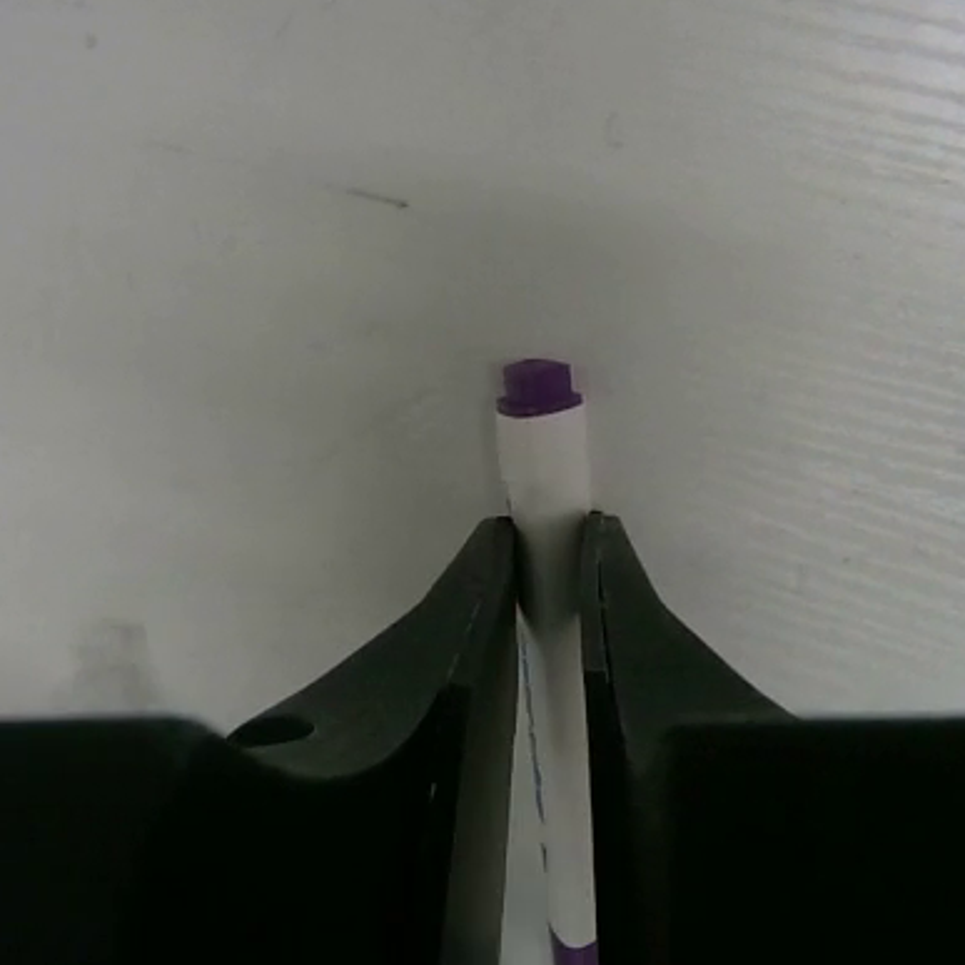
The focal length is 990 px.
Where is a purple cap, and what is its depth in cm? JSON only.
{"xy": [539, 385], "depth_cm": 14.8}
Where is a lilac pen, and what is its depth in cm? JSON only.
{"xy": [544, 465], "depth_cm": 14.8}
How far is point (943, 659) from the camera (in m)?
0.149
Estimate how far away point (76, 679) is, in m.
0.173
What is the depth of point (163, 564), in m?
0.166
